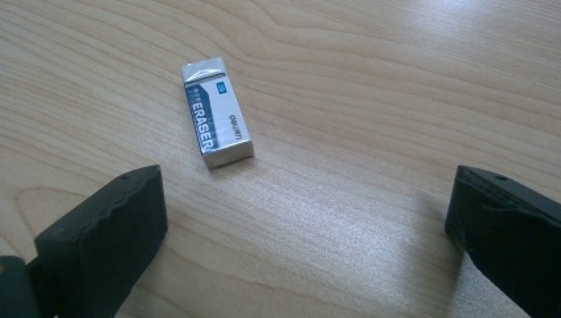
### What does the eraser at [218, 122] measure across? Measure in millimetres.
17

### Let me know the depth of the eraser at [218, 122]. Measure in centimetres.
10.2

